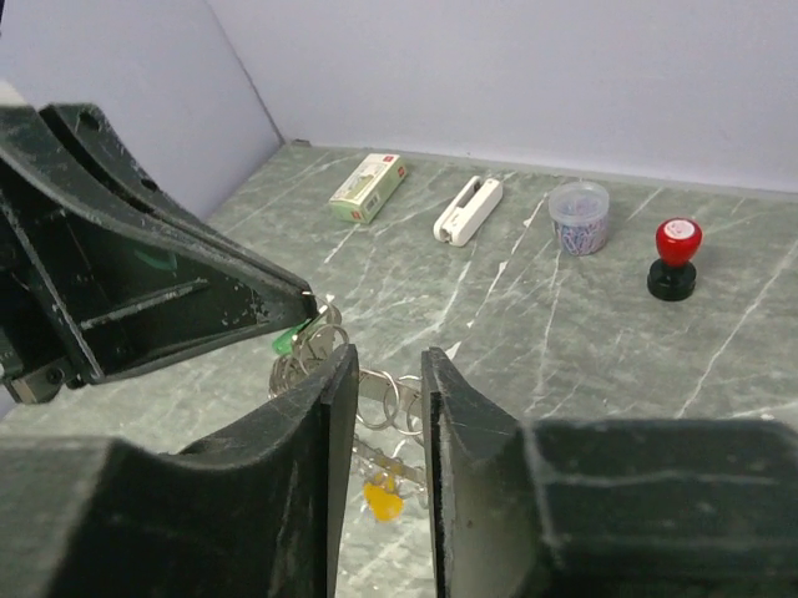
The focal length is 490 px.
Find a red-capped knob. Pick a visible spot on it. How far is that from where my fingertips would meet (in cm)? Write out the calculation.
Where the fingertips would meet: pixel (398, 351), depth ≈ 14.9 cm
Red-capped knob: pixel (680, 236), depth ≈ 41.2 cm
Ahead = object depth - fingertip depth = 41.2 - 14.9 = 26.3 cm
Right of the fingertips ≈ 23.3 cm
Down from the fingertips ≈ -6.7 cm
Straight-line distance = √(ahead² + right² + down²) = √(26.3² + 23.3² + (-6.7)²) = 35.8 cm
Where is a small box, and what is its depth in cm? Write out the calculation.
Position in the image: (375, 180)
Opposite edges: (343, 218), (396, 154)
Apparent span = √((396 - 343)² + (218 - 154)²) = 83 px
Real span ≈ 11.9 cm
Distance = focal length × real span / apparent span = 490 × 11.9 / 83 = 70.3 cm
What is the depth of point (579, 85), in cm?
55.2
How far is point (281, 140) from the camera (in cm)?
91.5
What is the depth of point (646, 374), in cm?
42.1
